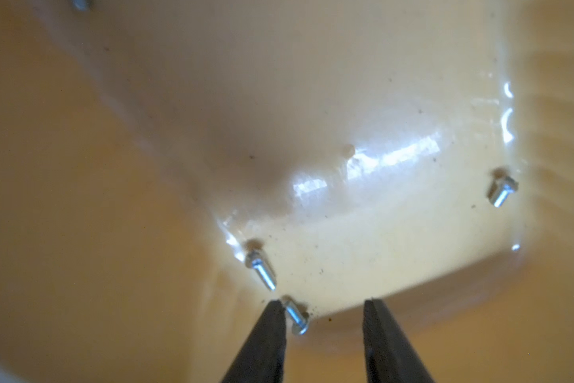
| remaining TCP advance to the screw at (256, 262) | 31 millimeters |
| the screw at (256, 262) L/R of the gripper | left |
